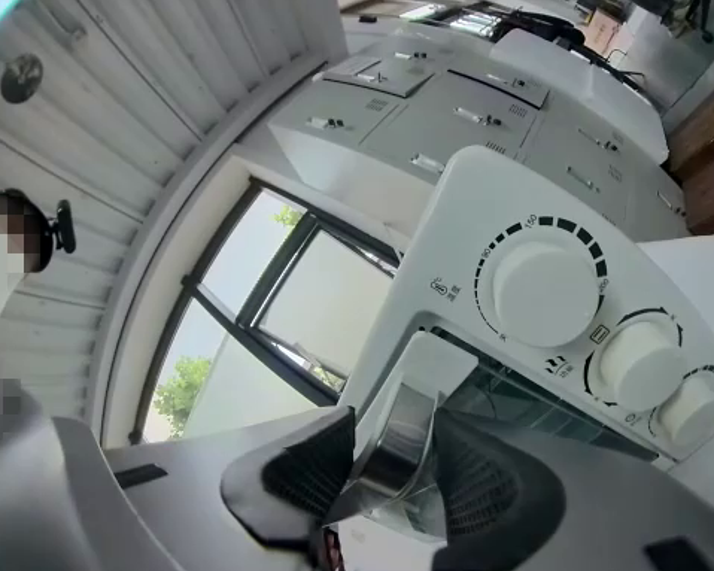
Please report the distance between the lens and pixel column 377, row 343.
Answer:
About 12.8 centimeters from the camera.
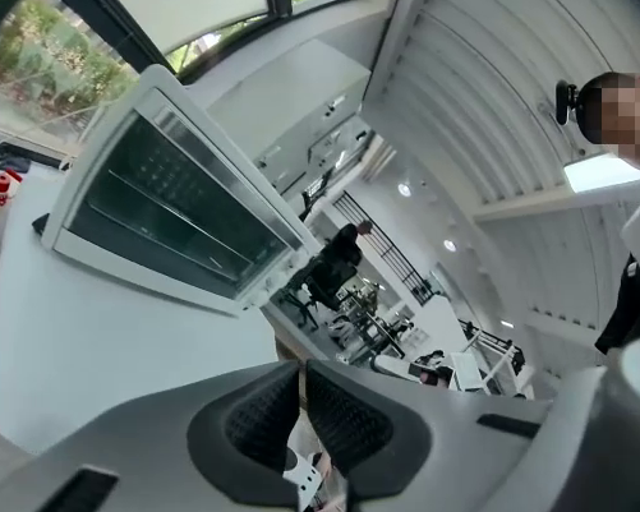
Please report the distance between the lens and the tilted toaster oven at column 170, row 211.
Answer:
About 23.7 centimeters from the camera.
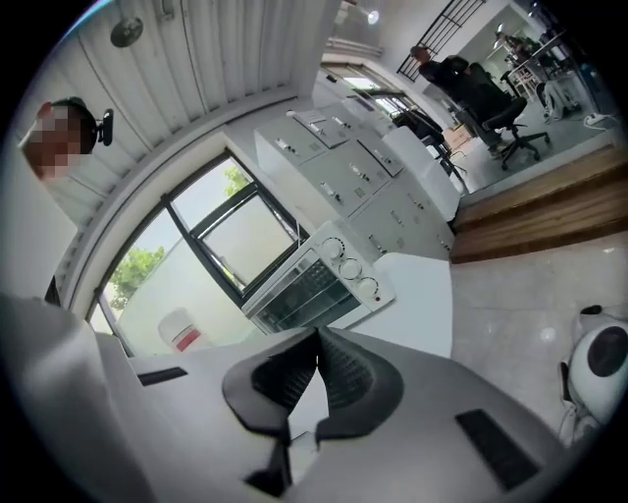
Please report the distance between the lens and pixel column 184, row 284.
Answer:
About 121.8 centimeters from the camera.
